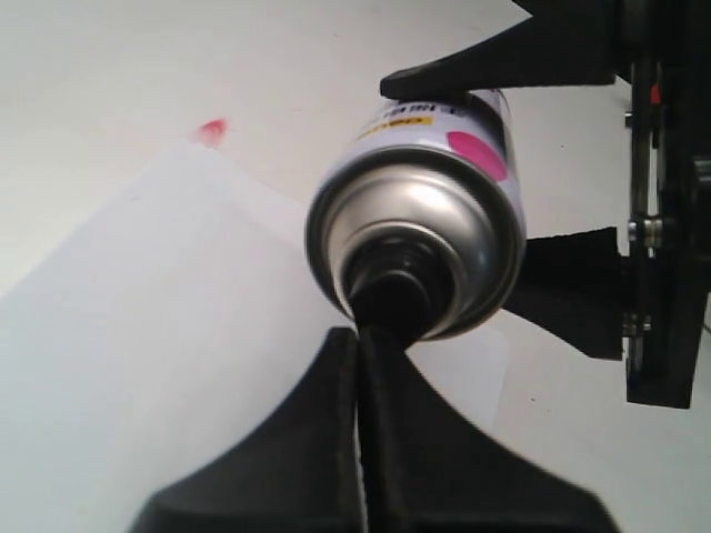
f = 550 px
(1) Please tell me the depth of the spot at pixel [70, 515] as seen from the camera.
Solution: 19.5 cm
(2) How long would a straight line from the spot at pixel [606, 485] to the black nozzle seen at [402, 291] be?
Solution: 25.2 cm
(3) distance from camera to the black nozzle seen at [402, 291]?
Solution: 12.6 cm
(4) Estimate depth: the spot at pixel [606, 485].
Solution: 30.5 cm
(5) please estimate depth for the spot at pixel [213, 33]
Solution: 39.0 cm
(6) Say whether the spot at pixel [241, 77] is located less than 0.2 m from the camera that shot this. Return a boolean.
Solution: false
